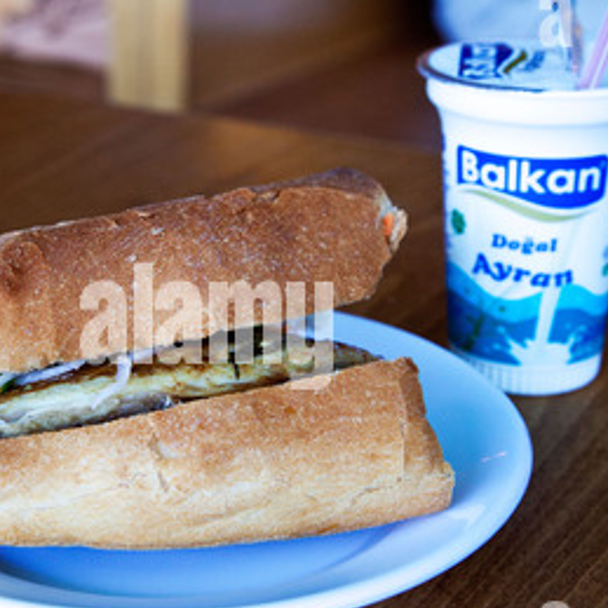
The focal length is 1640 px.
[request] Estimate the distance from the camera to the white ceramic plate. (Unit: cm)
[reply] Around 46.1 centimeters.
[request] What distance separates the plastic cup at column 536, row 207 from the camera, in cm?
[reply] Around 53.2 centimeters.
[request] Find the distance between the baguette sandwich and the camera. (Unit: cm)
[reply] Around 48.3 centimeters.
[request] how far is the plastic cup at column 536, row 207 from point column 132, row 569 in real life
(Unit: cm)
[reply] Around 18.1 centimeters.
[request] Tell me: point column 585, row 353 or point column 132, row 569, which is nearer the camera?
[reply] Point column 132, row 569.
[request] Taking 20 centimeters as the threshold, is point column 550, row 505 beyond it from the camera? Write 1 for yes and 0 for no.
[reply] 1
